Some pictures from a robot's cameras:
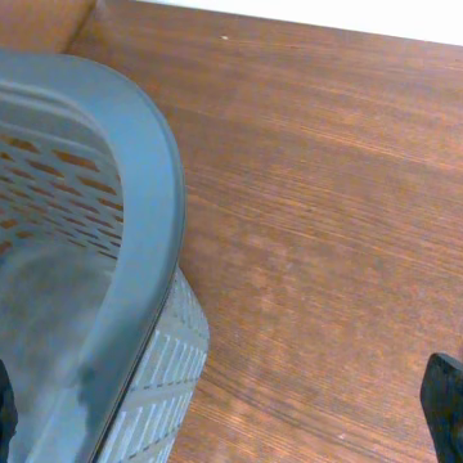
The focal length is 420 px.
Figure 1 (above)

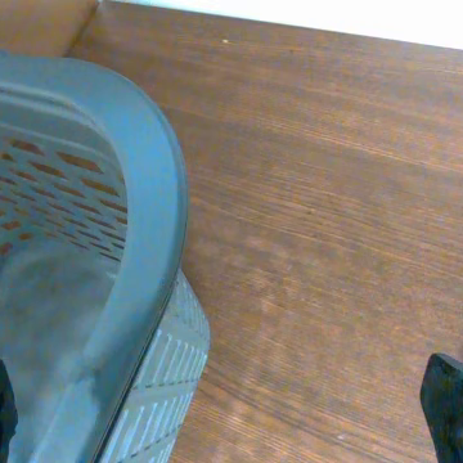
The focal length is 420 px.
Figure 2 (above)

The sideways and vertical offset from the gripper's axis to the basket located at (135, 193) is 27 millimeters to the left and 24 millimeters up.
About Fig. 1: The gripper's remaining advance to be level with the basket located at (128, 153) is 50 millimeters.
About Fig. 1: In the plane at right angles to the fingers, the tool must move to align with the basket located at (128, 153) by 26 millimeters to the left and 39 millimeters up.
